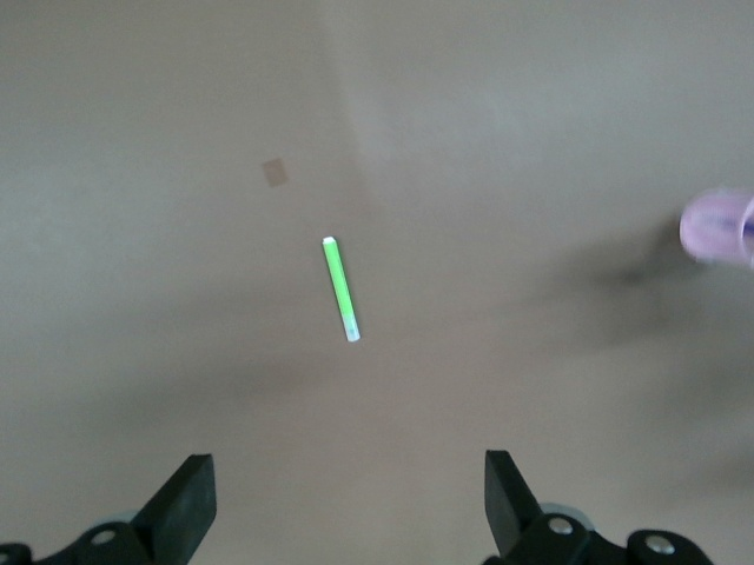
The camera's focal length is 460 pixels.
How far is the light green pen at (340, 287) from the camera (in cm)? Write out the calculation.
Real size ≈ 13.5 cm
Edge pixels: (327, 236), (354, 340)
Size in pixels = sqrt((354 - 327)^2 + (340 - 236)^2) = 107 px
Depth = focal length * real size / size in pixels = 460 * 13.5 / 107 = 58.0 cm
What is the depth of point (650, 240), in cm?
58.5
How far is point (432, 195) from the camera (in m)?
0.557
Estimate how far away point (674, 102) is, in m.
0.555
